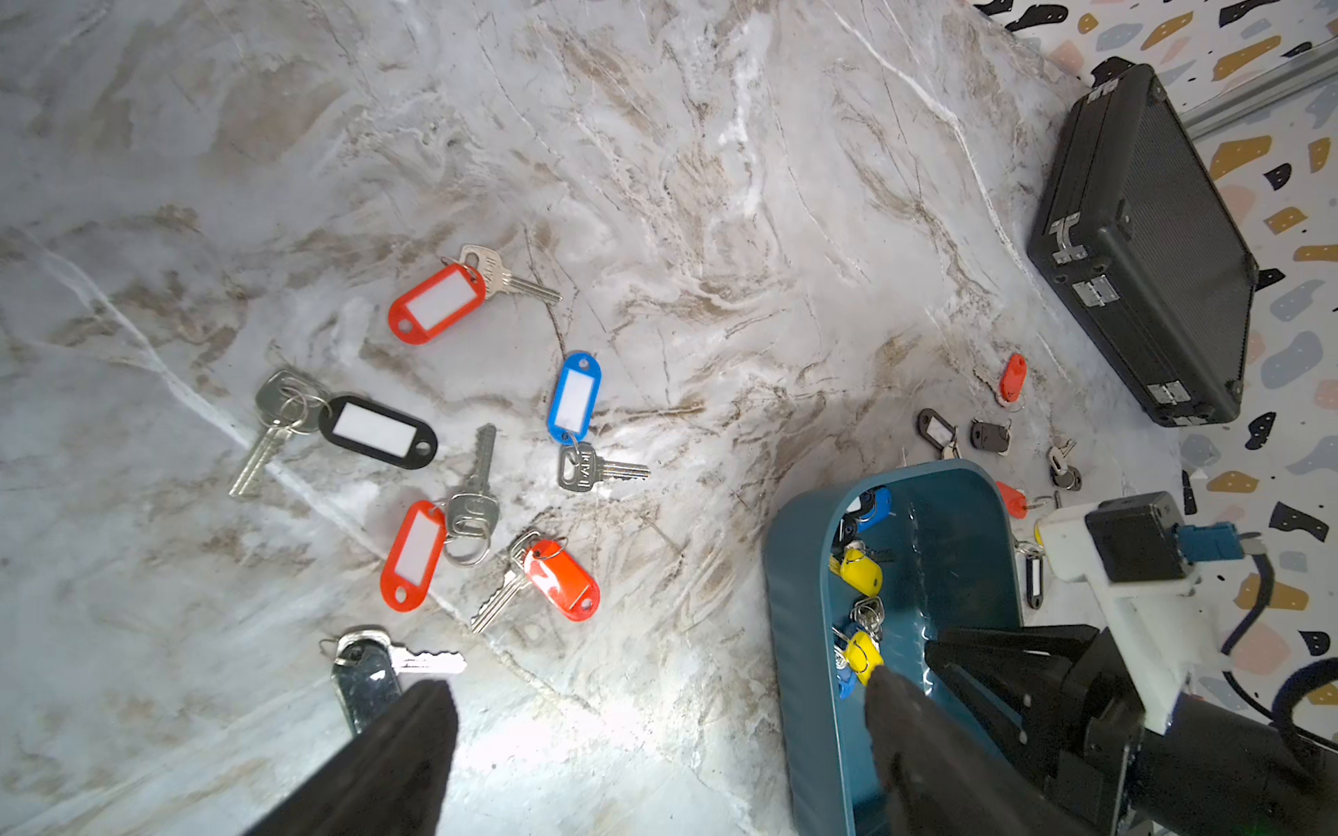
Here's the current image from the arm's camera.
End to end, the red-tagged key near column 448, row 297 spans about 4.8 cm.
The red-tagged key near column 448, row 297 and the black-tagged key near column 369, row 428 are 6.8 cm apart.
When the blue tag near column 578, row 378 and the red tag near column 1014, row 375 are compared by distance to the camera, the closer is the blue tag.
